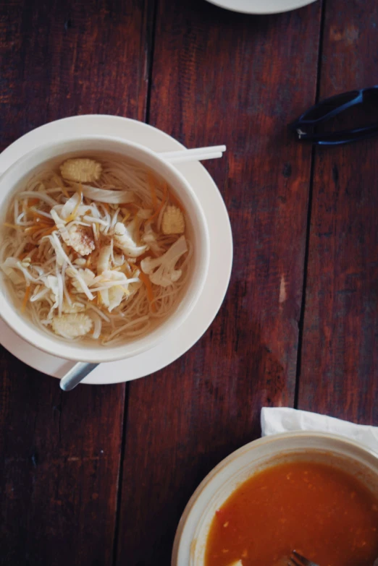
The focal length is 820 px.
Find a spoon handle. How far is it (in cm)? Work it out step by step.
Location: (76, 375)
Edges: (60, 387), (98, 363)
Size in pixels = sqrt((98 - 60)^2 + (387 - 363)^2) = 45 px
True size: about 3.2 cm
Depth = focal length * true size / size in pixels = 820 * 3.2 / 45 = 58.3 cm
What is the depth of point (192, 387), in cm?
65.3
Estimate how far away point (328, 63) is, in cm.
66.0
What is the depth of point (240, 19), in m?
0.649
